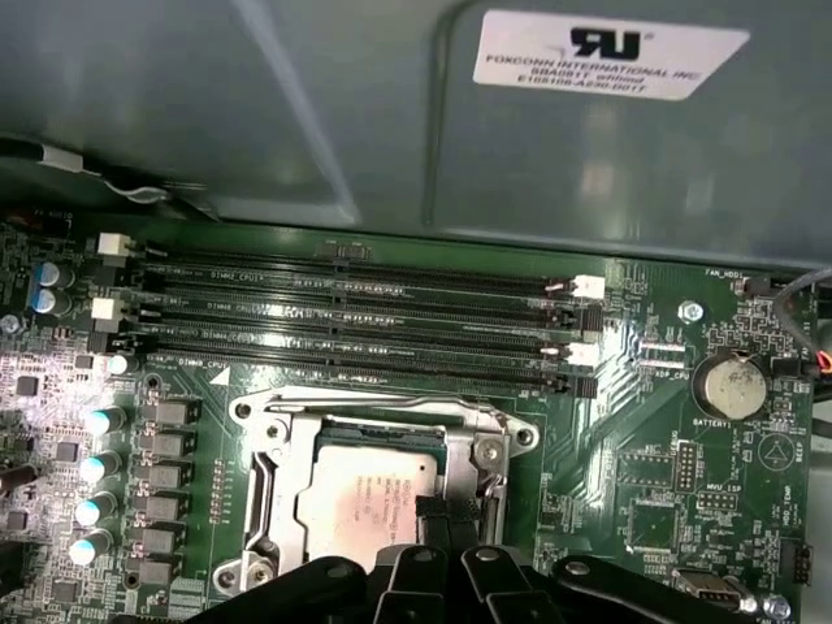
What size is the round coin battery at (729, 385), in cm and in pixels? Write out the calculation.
Physical span ≈ 2.2 cm
Endpoints: (721, 417), (739, 351)
Span in the image = √((739 − 721)² + (417 − 351)²) = 68 px
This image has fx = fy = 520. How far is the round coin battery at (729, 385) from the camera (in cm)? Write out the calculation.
Depth = focal length × physical span ÷ span in the image = 520 × 2.2 ÷ 68 = 16.8 cm
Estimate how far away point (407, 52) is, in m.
0.07
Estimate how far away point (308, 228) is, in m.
0.17
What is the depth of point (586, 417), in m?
0.17
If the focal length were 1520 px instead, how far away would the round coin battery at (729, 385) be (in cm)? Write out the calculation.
Depth = focal length × physical span ÷ span in the image = 1520 × 2.2 ÷ 68 = 49.2 cm
